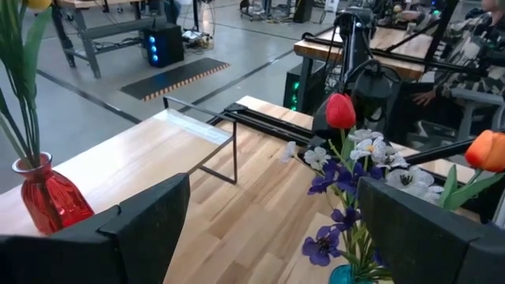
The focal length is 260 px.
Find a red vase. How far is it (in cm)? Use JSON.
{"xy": [58, 207], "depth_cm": 31.4}
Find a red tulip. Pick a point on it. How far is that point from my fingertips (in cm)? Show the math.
Where the fingertips would meet: at (278, 188), depth ≈ 11.0 cm
Red tulip: at (341, 113), depth ≈ 32.5 cm
Ahead = object depth − fingertip depth = 32.5 − 11.0 = 21.5 cm
Right of the fingertips ≈ 10.0 cm
Down from the fingertips ≈ -5.7 cm
Total distance = √(ahead² + right² + down²) = √(21.5² + 10.0² + (-5.7)²) = 24.4 cm
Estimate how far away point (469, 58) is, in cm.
147.0
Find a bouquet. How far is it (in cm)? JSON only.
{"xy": [365, 158], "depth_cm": 26.3}
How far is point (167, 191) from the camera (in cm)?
8.5
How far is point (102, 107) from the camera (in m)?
2.598
